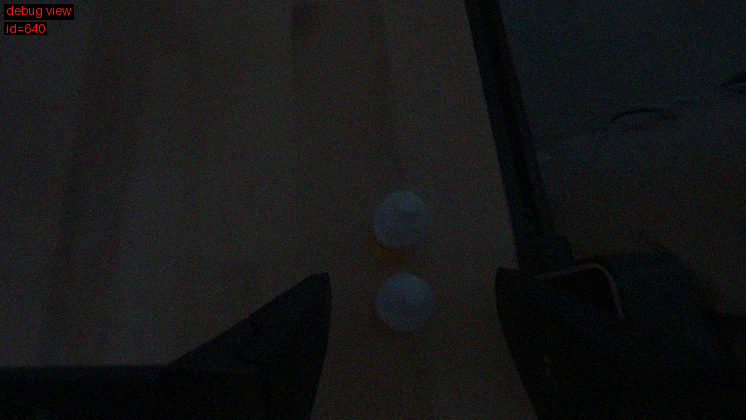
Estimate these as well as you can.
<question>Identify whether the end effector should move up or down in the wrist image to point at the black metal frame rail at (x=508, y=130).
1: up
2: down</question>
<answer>1: up</answer>
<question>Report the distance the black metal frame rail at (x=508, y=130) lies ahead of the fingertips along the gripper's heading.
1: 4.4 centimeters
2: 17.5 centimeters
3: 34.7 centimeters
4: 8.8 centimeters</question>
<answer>4: 8.8 centimeters</answer>
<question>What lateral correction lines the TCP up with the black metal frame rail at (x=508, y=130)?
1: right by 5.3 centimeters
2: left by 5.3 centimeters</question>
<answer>1: right by 5.3 centimeters</answer>
